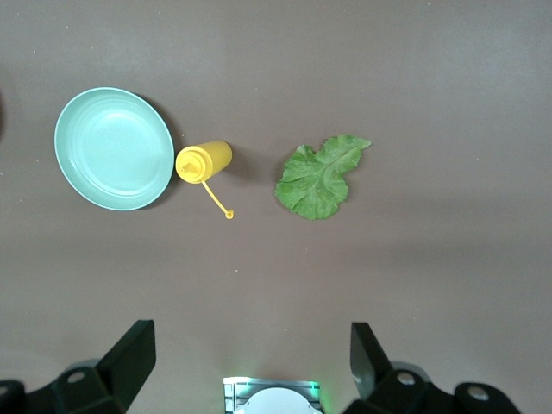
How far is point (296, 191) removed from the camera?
1.808 feet

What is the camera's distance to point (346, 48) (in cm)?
49.9

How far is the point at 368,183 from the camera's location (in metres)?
0.552

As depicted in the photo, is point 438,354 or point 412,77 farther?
point 438,354

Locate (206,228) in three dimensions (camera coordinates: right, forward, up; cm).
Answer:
(-12.7, 59.2, -3.5)

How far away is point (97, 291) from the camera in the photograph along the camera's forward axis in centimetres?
64.2

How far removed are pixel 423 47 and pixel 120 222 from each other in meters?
0.576

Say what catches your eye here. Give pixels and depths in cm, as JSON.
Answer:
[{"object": "lettuce leaf", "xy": [318, 177], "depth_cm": 54.3}]

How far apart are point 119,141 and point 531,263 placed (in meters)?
0.734

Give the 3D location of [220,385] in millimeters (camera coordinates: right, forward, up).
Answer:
(-120, 688, -369)

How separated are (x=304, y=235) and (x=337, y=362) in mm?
276

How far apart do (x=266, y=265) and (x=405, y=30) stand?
1.431 ft

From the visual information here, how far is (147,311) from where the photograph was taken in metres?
0.648

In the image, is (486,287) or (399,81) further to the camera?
(486,287)

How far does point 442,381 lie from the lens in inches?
25.65

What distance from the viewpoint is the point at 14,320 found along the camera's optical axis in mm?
671

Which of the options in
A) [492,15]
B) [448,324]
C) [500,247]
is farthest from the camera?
[448,324]

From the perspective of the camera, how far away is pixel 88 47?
0.520 metres
